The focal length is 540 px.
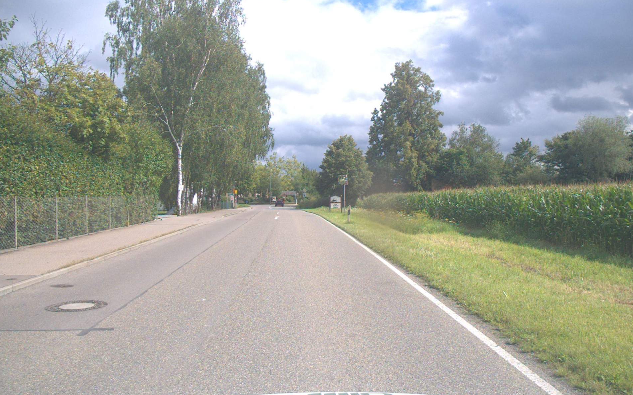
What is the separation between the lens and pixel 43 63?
1872 cm

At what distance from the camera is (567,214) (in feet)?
57.3

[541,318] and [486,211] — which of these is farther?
[486,211]

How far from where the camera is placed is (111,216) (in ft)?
70.1

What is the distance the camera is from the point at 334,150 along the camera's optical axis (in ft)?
255

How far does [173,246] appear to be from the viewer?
15803 mm

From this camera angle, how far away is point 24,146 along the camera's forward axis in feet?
46.4

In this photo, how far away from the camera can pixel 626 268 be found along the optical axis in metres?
11.1

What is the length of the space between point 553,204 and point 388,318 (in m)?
14.3

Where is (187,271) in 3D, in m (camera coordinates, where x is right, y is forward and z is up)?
(-2.54, 10.62, -1.39)

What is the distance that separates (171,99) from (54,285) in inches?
1176

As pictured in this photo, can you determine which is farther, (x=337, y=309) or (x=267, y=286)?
(x=267, y=286)

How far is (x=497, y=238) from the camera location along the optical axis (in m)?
20.9

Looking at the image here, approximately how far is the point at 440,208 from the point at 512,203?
10.9 meters

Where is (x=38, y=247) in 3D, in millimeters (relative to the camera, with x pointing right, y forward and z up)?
(-7356, 14276, -1254)

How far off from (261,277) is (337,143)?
69.9 meters

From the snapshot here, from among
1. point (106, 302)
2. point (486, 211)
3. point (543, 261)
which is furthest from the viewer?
point (486, 211)

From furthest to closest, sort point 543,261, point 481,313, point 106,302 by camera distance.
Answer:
point 543,261, point 106,302, point 481,313

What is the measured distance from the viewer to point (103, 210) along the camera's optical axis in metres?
20.6

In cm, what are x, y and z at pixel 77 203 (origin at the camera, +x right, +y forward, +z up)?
(-789, 1782, -18)

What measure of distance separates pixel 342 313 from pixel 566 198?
13770 mm

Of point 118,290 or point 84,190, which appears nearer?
point 118,290

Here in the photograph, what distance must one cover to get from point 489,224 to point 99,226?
17.3 meters
